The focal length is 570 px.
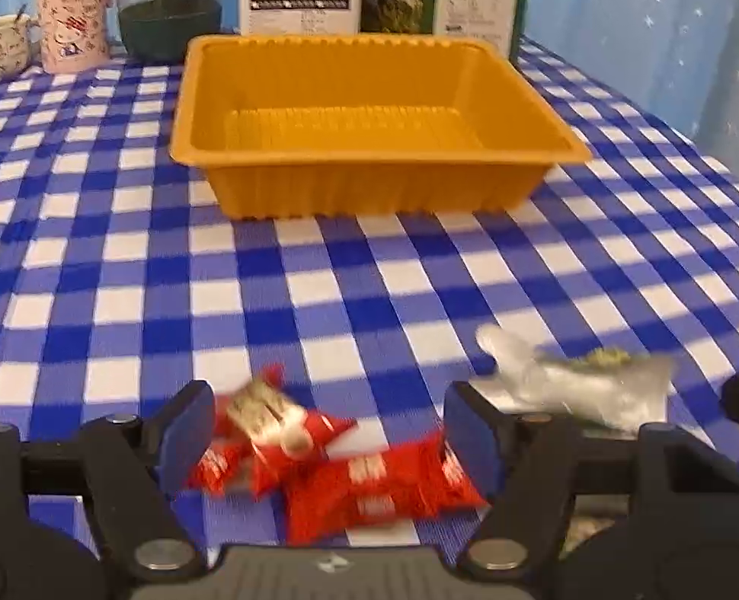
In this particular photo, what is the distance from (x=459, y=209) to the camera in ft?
1.303

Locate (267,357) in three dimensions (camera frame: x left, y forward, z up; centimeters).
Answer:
(5.2, 28.7, -3.0)

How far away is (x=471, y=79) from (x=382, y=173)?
20.7 cm

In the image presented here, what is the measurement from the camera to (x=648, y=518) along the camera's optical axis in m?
0.065

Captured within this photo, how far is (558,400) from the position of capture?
10.36 inches

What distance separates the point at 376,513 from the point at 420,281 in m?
0.163

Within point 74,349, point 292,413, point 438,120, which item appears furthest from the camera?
point 438,120

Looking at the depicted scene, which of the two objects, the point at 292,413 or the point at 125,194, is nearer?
the point at 292,413

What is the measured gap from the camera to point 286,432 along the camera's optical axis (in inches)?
8.64

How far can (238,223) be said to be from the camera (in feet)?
1.202

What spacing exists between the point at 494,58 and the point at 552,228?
6.87 inches

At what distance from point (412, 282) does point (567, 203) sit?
16.8cm

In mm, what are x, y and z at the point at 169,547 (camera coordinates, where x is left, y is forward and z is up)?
(24, 62, -31)

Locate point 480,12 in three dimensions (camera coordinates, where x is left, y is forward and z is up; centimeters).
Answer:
(-11.9, 53.0, 29.5)

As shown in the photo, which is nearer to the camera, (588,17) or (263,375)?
(263,375)

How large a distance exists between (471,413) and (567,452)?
3.3cm

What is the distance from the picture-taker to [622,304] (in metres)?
0.340

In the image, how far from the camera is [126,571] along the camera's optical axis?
0.057 meters

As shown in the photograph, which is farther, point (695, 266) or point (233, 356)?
point (695, 266)

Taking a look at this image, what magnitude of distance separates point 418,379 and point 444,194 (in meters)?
0.146

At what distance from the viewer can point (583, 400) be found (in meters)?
0.261

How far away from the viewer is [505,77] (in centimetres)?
44.6

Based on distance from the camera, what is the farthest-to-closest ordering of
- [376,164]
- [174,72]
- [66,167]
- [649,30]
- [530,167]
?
[649,30] → [174,72] → [66,167] → [530,167] → [376,164]
